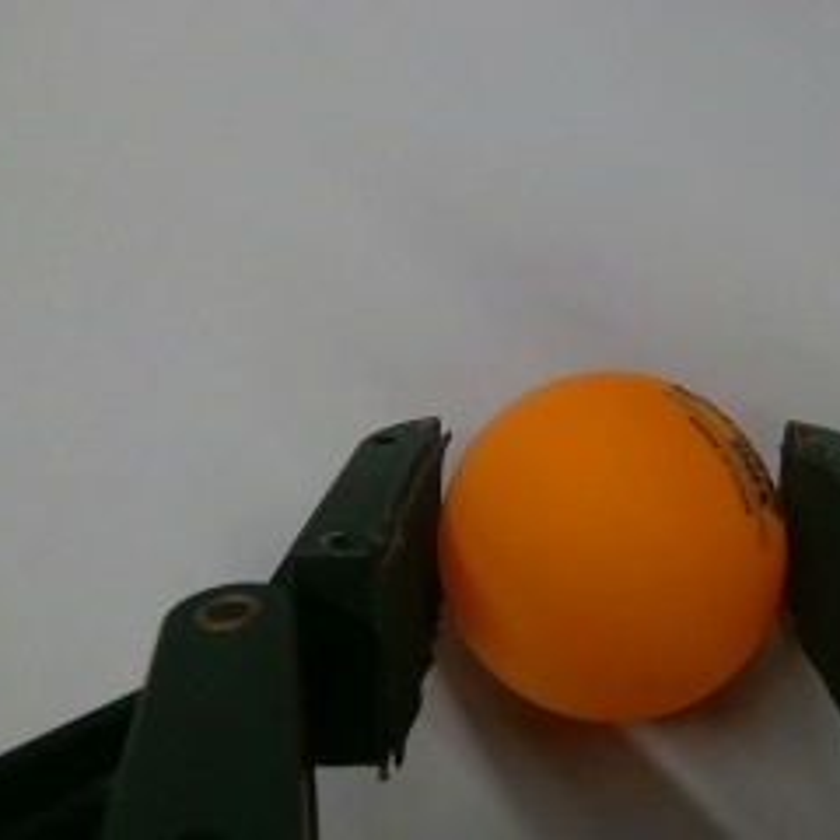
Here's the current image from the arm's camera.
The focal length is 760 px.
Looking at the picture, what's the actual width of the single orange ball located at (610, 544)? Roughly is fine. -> 35 millimeters
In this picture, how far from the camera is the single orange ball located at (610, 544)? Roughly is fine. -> 70 millimeters
